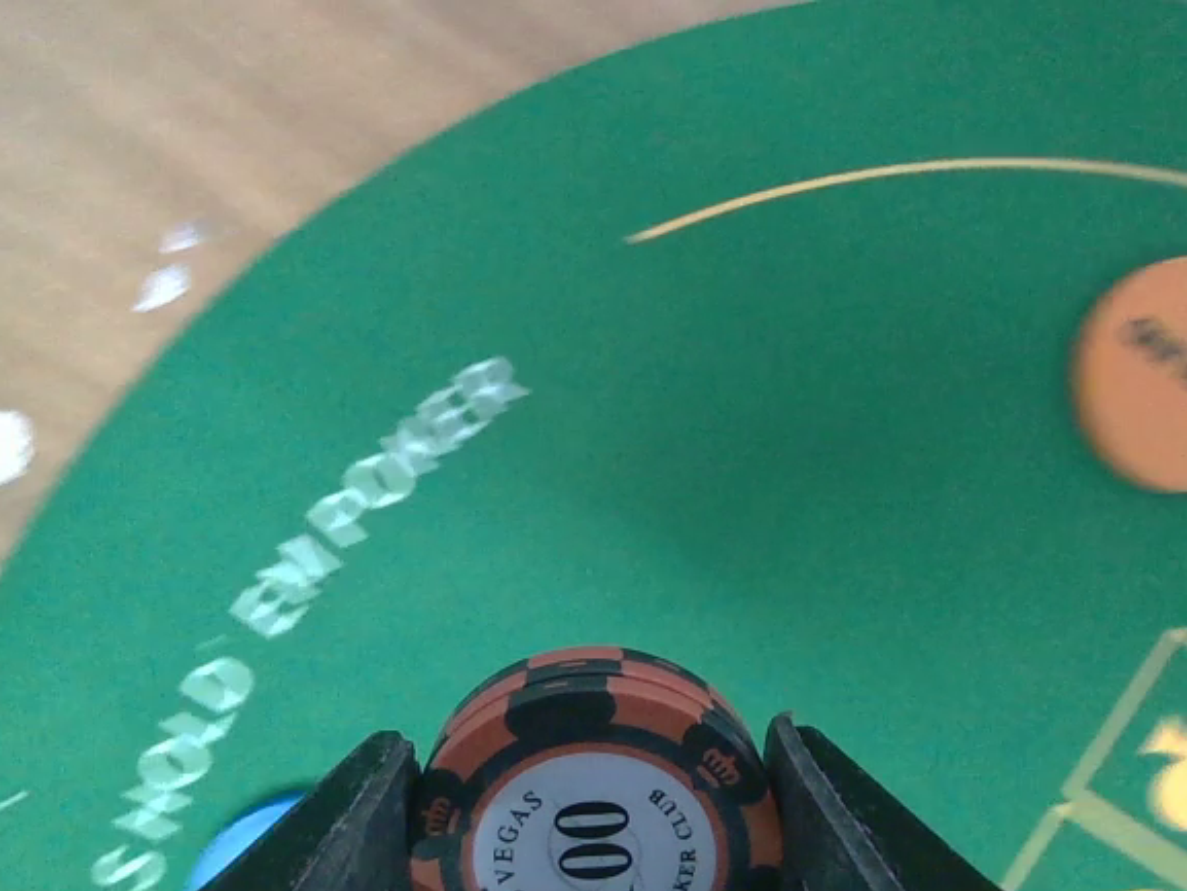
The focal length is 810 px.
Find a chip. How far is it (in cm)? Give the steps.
Pixel: (593, 822)
Opposite edges: (410, 827), (778, 827)
Size in pixels = 778 - 410 = 368 px
Actual size ≈ 3.8 cm
Distance from the camera = focal length * actual size / size in pixels = 810 * 3.8 / 368 = 8.4 cm
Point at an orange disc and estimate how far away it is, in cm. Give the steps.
Pixel: (1159, 359)
Opposite edges: (1159, 264), (1159, 488)
Size in pixels = 488 - 264 = 224 px
Actual size ≈ 4.7 cm
Distance from the camera = focal length * actual size / size in pixels = 810 * 4.7 / 224 = 17.0 cm
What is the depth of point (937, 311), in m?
0.165
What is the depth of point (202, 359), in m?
0.158
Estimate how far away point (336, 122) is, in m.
0.158
